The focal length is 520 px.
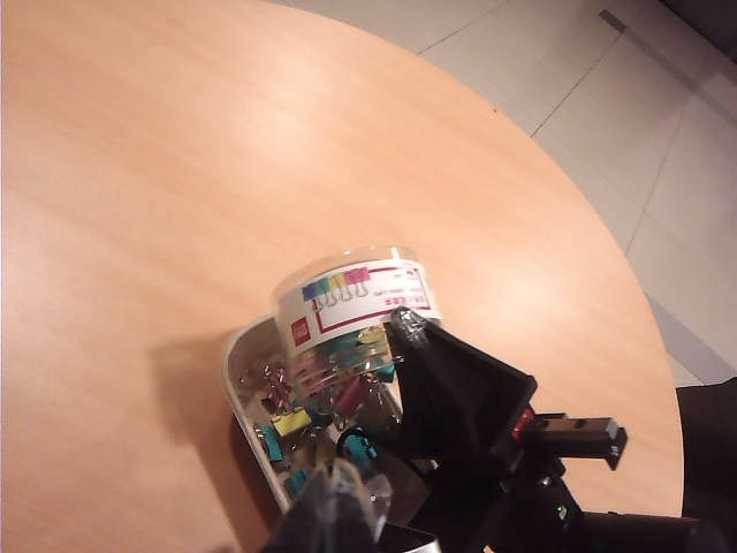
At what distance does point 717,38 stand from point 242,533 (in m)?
4.335

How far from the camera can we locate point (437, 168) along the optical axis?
25.50 inches

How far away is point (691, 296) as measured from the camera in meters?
1.977

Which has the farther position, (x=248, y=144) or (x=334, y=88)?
(x=334, y=88)

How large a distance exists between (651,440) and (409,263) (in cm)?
40.6

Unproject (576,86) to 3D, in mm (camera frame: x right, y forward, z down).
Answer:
(936, 2485, -903)

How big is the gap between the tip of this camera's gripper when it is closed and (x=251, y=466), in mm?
309

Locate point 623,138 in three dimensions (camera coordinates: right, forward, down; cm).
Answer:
(112.7, 241.5, -64.0)

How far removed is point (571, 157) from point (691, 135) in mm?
1084

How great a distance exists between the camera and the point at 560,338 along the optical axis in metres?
0.580

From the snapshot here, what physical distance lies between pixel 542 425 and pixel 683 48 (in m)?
4.045

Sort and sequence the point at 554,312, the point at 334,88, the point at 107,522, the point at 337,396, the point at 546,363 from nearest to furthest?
the point at 337,396, the point at 107,522, the point at 546,363, the point at 554,312, the point at 334,88

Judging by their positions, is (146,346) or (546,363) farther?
(546,363)

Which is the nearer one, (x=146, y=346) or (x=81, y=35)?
(x=146, y=346)

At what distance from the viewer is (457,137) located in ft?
2.303

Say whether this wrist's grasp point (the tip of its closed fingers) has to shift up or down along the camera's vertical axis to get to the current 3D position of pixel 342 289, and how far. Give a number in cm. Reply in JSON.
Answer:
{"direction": "up", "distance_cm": 3.1}

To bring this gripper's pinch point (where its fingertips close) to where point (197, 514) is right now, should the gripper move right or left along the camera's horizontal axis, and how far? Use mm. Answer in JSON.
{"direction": "left", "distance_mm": 110}

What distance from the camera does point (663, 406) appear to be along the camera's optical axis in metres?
0.591

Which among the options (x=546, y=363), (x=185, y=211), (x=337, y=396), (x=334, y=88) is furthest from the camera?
(x=334, y=88)

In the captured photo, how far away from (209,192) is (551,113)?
2.060m

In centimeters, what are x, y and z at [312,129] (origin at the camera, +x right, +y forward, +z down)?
(-7.4, 59.2, -16.8)

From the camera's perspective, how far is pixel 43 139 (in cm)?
44.5

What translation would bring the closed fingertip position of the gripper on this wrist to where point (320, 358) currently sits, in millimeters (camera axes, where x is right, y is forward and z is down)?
(-23, 194, 7)

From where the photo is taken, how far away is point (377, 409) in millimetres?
407

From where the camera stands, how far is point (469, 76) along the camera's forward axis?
6.991 ft

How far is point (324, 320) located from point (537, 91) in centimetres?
229.7

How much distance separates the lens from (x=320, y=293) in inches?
11.47
